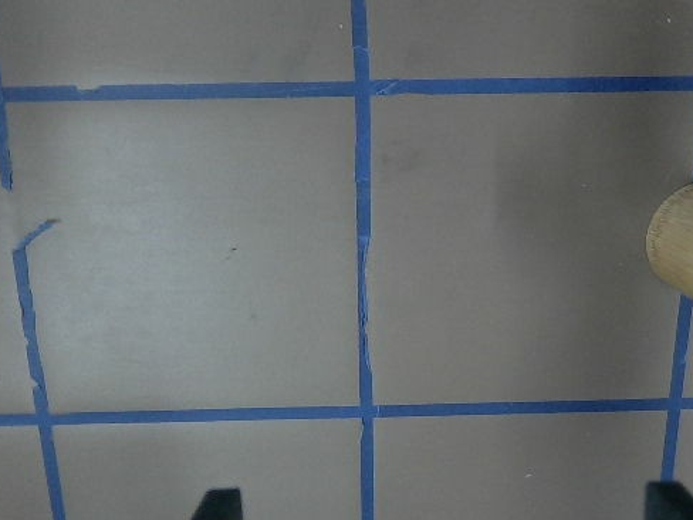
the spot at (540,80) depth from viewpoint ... 44.1 cm.
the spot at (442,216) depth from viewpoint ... 46.7 cm.
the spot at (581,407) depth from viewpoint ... 50.1 cm.
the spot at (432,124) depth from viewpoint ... 45.1 cm.
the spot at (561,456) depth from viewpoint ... 51.3 cm.
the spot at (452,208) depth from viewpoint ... 46.5 cm.
